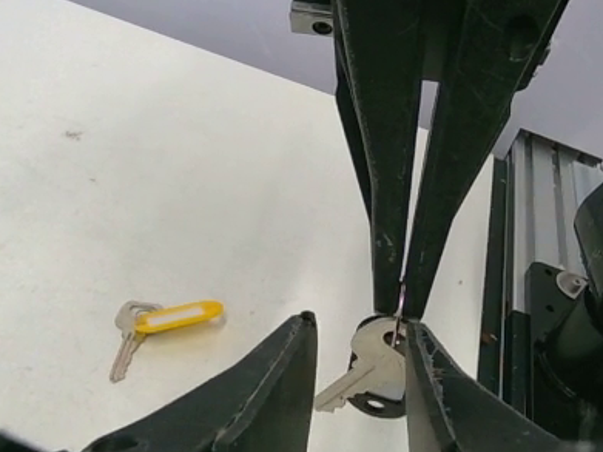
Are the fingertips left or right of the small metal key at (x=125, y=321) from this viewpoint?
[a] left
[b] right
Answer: [b] right
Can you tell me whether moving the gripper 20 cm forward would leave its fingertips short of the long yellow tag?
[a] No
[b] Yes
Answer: [a] No
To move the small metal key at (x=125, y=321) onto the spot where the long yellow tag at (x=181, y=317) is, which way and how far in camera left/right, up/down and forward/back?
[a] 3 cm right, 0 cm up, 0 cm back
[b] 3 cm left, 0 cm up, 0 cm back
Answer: [a] 3 cm right, 0 cm up, 0 cm back
